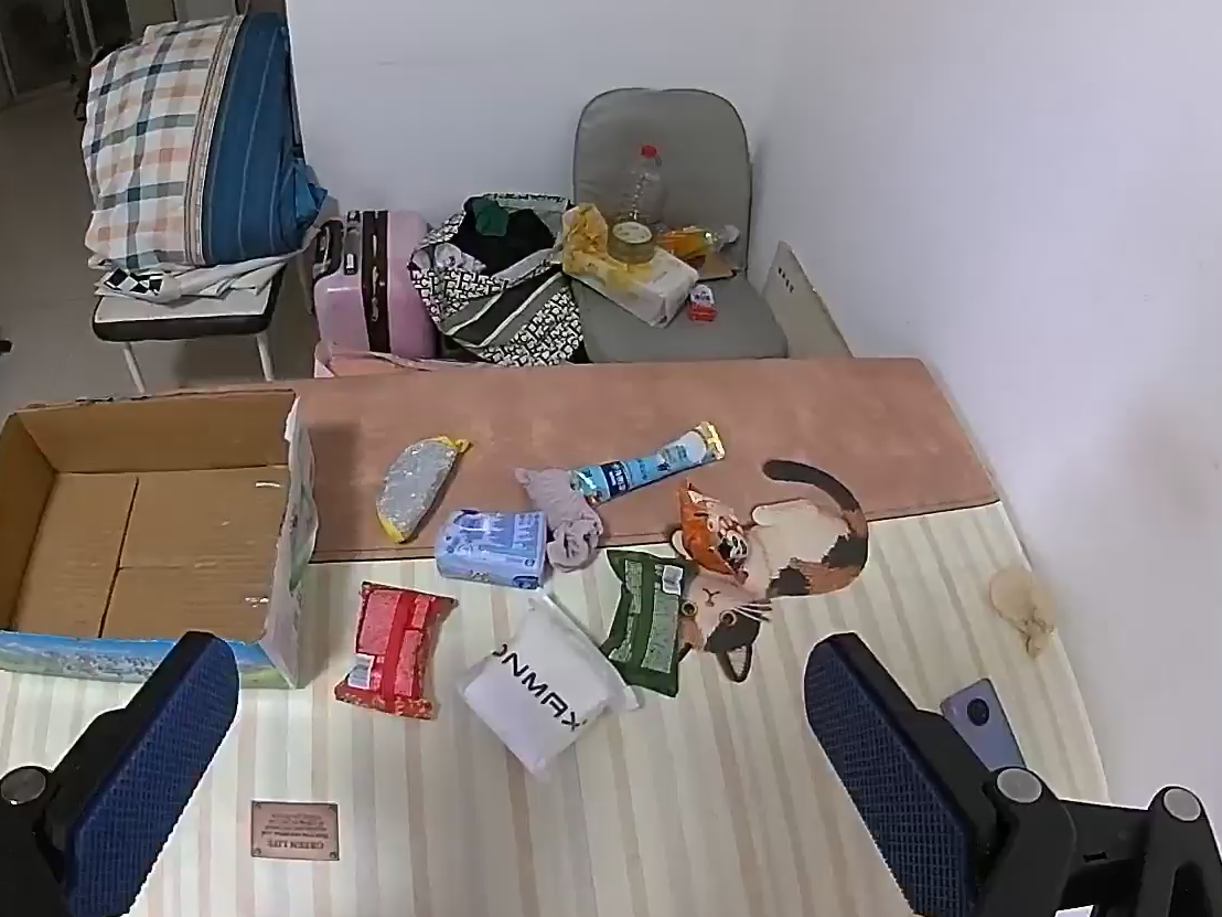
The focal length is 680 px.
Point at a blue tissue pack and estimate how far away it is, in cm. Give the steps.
Position in the image: (492, 547)
Endpoints: (437, 547), (546, 551)
Size in the image = sqrt((546 - 437)^2 + (551 - 547)^2) = 109 px
Actual size ≈ 9.8 cm
Depth = focal length * actual size / size in the image = 680 * 9.8 / 109 = 61.1 cm
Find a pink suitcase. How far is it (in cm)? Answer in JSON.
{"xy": [363, 292], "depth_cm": 125.7}
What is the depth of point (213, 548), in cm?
61.4
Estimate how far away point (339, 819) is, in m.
0.47
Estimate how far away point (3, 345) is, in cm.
177.4
